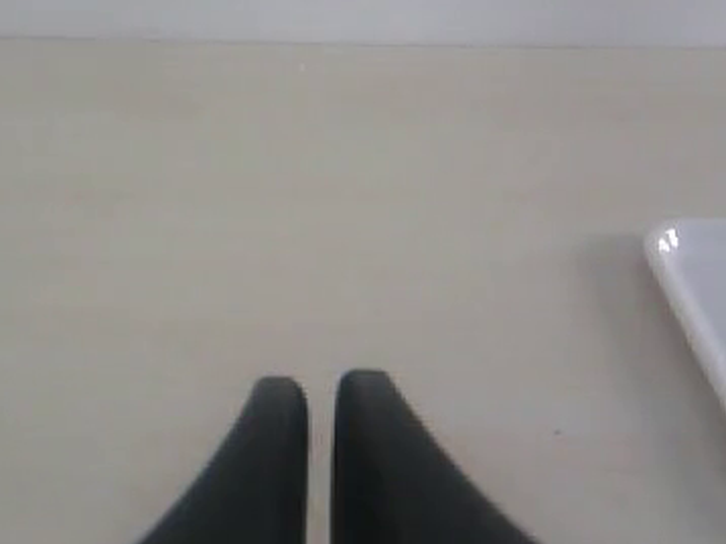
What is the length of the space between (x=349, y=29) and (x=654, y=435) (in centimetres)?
39.0

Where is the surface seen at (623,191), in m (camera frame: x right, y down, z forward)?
(0.140, -0.043, 0.542)

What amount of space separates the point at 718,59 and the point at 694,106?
0.09 metres

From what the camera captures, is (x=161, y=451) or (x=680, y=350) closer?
(x=161, y=451)

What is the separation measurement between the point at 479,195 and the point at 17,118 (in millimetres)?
269

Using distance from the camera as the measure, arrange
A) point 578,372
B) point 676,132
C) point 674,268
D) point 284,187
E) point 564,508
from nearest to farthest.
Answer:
point 564,508
point 578,372
point 674,268
point 284,187
point 676,132

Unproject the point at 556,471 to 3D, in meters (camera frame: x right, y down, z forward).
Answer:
(0.071, 0.073, 0.374)

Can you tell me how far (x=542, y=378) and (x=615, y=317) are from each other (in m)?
0.06

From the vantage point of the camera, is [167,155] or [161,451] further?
[167,155]

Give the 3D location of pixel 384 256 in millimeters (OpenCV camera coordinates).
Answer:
(10, -7, 476)

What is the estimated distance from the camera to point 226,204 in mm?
508

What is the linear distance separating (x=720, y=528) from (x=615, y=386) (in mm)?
73

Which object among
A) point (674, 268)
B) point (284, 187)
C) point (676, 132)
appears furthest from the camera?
point (676, 132)

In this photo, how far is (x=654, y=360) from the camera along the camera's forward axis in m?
0.43

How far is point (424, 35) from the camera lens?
0.69 metres

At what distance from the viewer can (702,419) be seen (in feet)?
1.32

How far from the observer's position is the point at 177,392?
1.291 ft

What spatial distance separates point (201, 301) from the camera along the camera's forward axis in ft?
1.44

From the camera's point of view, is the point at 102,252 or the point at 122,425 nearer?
the point at 122,425

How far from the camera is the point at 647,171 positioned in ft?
1.85

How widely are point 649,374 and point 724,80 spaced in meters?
0.33

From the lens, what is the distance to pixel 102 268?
45.4 cm

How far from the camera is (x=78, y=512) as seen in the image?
34.3 centimetres
